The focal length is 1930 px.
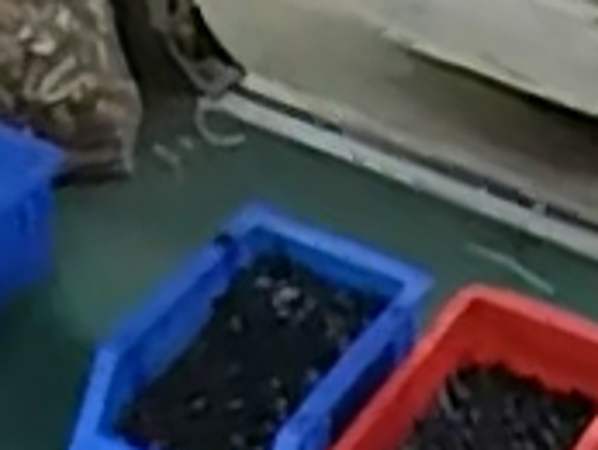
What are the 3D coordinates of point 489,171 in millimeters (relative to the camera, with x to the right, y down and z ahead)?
(106, -30, 1067)

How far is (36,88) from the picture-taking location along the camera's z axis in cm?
104.0

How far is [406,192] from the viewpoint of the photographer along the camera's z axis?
103.1 cm

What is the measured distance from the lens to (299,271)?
920 mm

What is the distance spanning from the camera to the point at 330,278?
92.1 centimetres

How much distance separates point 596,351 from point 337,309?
4.82 inches

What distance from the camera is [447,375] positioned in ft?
2.938

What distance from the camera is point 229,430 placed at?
0.880 m

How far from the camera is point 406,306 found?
877 millimetres

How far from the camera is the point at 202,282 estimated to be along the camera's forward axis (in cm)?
90.0

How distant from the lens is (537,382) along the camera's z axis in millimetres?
902

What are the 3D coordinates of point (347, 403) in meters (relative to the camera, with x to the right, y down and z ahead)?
(0.021, 0.077, 0.840)

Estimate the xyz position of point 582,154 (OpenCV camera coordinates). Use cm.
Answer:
(15.9, -4.0, 107.0)
